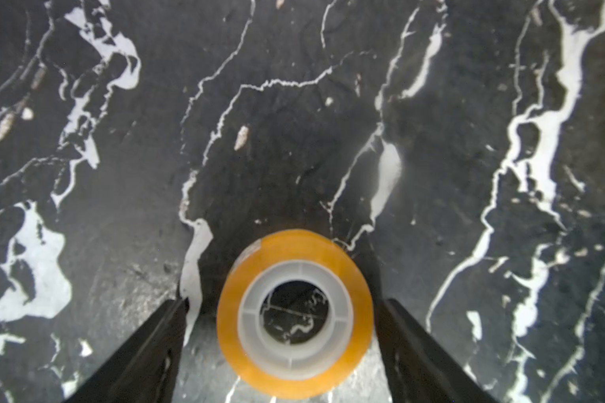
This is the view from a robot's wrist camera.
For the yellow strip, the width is 5.3 cm.
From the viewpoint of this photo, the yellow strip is 8.9 cm away.
